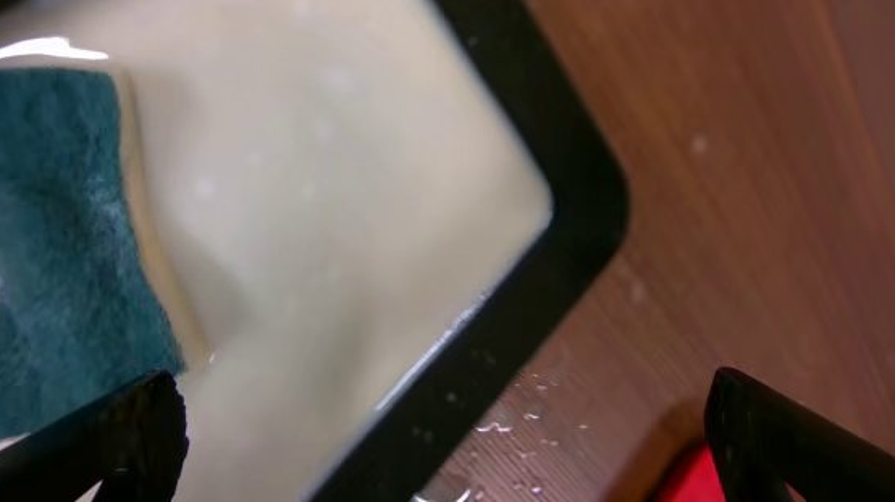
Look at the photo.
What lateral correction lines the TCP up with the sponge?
Close to 0.100 m to the left.

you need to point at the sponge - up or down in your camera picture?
Up from the camera's view.

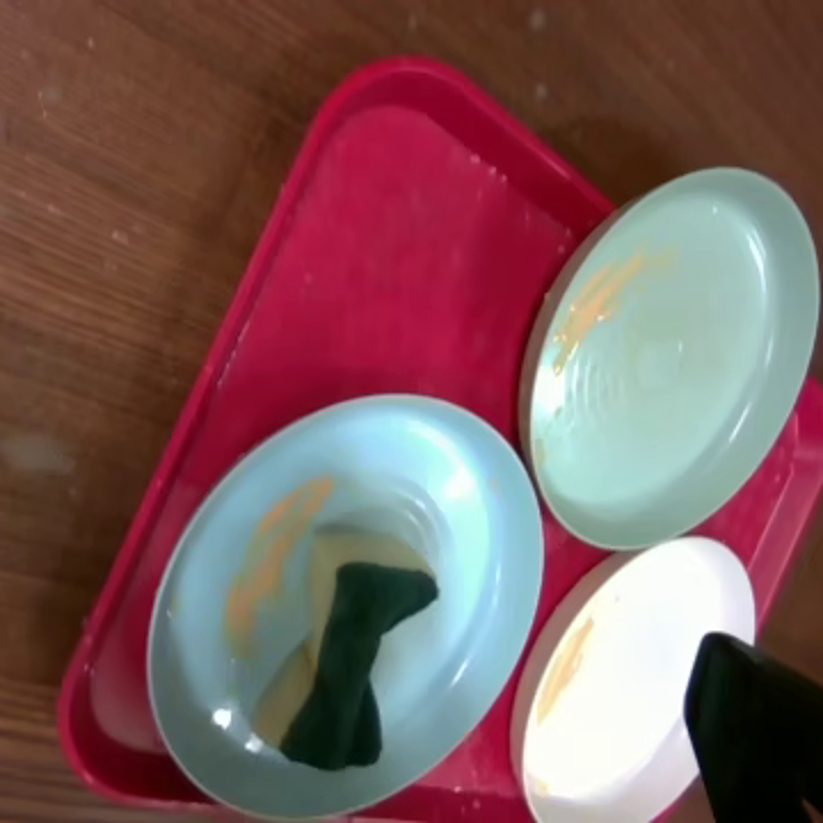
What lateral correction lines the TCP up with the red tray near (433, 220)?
Close to 0.045 m to the right.

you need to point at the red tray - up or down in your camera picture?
Up from the camera's view.

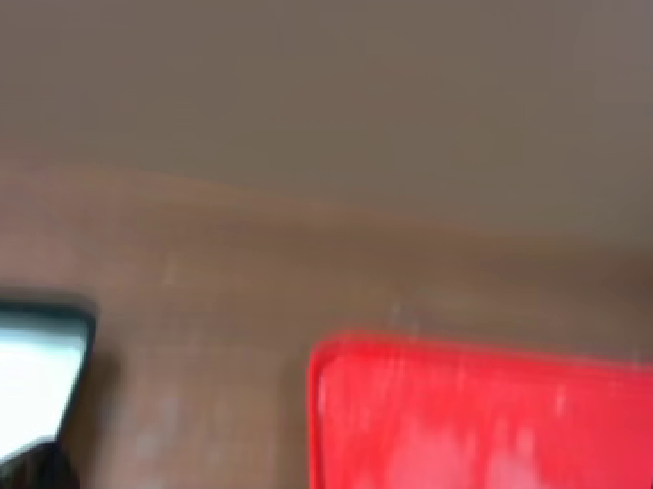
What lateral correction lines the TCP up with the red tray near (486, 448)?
Close to 0.090 m to the right.

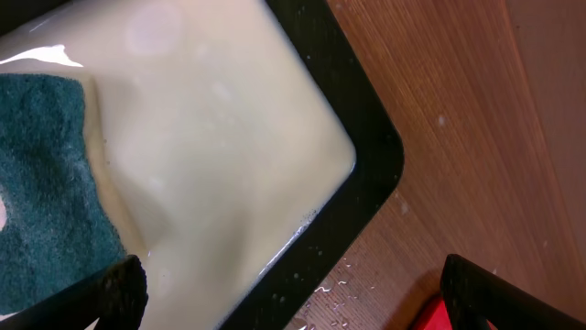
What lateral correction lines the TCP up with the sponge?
Close to 0.098 m to the left.

